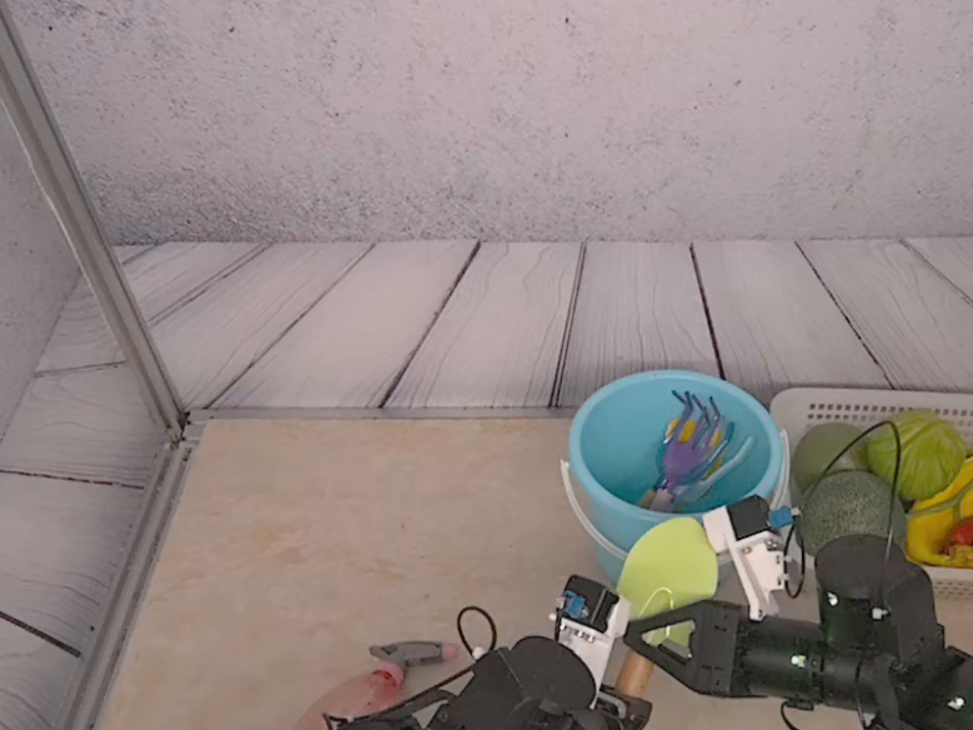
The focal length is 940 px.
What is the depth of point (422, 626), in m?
1.03
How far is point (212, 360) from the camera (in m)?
1.21
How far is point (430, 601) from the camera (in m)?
1.05
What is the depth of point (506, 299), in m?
1.13
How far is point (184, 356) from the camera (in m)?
1.21
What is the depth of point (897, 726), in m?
0.58
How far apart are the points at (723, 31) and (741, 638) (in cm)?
59.5
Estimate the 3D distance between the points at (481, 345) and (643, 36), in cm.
41.8
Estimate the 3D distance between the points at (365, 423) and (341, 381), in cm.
6.2
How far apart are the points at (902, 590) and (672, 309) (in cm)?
64.2
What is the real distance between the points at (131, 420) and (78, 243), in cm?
24.0
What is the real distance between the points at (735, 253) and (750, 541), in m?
0.51
